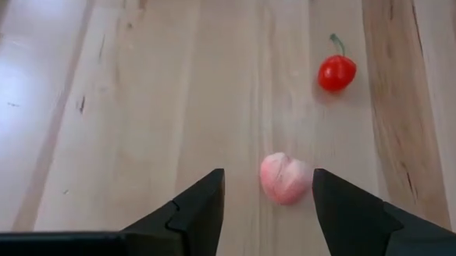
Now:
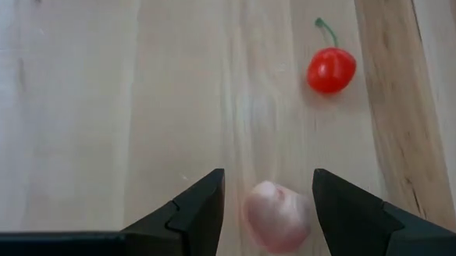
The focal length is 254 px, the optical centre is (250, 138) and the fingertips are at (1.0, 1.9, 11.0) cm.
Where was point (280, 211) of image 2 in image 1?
[286, 169]
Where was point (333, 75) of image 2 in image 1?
[337, 76]
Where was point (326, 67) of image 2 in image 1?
[331, 70]
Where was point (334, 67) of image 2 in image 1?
[338, 70]
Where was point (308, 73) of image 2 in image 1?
[318, 75]
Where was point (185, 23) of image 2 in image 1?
[228, 39]
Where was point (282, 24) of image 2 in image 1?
[301, 38]
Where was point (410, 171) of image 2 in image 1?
[405, 156]
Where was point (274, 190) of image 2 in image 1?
[283, 156]
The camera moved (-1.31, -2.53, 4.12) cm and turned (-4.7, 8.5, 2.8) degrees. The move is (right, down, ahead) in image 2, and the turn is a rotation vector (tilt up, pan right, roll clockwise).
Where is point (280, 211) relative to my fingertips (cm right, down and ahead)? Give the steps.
In image 1: (286, 169)
Lens distortion: small
With the camera's turn undone = (286, 169) rotated by (4.7, -8.5, -2.8) degrees = (249, 147)
Parallax in y = 147 - 211 = -64 px
Pixels from centre = 147 - 138 = 9 px
Depth = (focal length · move down - pixels from centre · move ahead) / parallax = (254 · (-2.53) - 9 · 4.12) / (-64) = (-642.62 - 37.08) / (-64) = -679.7 / (-64) = 10.6 cm
Right of the camera = (x - centre x) · depth / focal length = (280 - 250) · 10.6 / 254 = 1.3 cm
Down from the camera = (y - centre y) · depth / focal length = (211 - 138) · 10.6 / 254 = 3.0 cm
Offset = (right, down, depth) - fingertips = (1.3, 3.0, 10.6) - (1.0, 1.9, 11.0) = (0.3, 1.1, -0.4) cm
Between the fingers? yes
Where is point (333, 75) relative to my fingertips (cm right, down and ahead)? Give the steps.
In image 1: (337, 76)
Lens distortion: small
With the camera's turn undone = (337, 76) rotated by (4.7, -8.5, -2.8) degrees = (295, 53)
Parallax in x = 295 - 333 = -38 px
Pixels from centre = 295 - 250 = 45 px
Depth = (focal length · move right - pixels from centre · move ahead) / parallax = (254 · (-1.31) - 45 · 4.12) / (-38) = (-332.74 - 185.4) / (-38) = -518.14 / (-38) = 13.6 cm
Right of the camera = (x - centre x) · depth / focal length = (333 - 250) · 13.6 / 254 = 4.4 cm
Down from the camera = (y - centre y) · depth / focal length = (75 - 138) · 13.6 / 254 = -3.4 cm
Offset = (right, down, depth) - fingertips = (4.4, -3.4, 13.6) - (1.0, 1.9, 11.0) = (3.4, -5.3, 2.6) cm
Between the fingers? no
